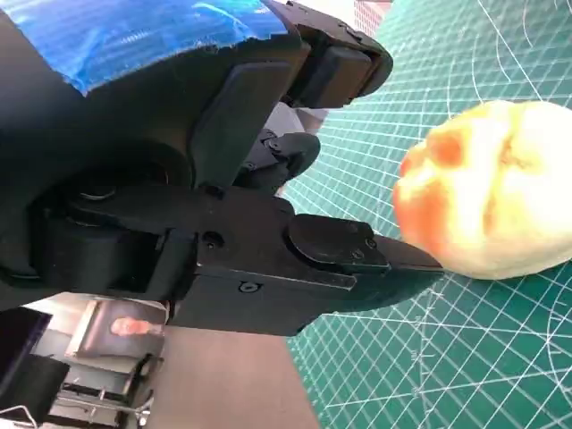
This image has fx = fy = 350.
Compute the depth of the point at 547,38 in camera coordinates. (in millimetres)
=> The estimated depth of the point at 547,38 from the camera is 183 millimetres.
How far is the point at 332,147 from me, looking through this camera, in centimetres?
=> The range from the camera to the point at 332,147 is 36.1 centimetres.
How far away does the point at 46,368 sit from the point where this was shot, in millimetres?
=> Seen from the camera, the point at 46,368 lies at a depth of 2393 millimetres.
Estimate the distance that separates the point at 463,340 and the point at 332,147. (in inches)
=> Between the point at 463,340 and the point at 332,147, the distance is 9.8 inches.
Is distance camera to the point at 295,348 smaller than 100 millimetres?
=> Nope
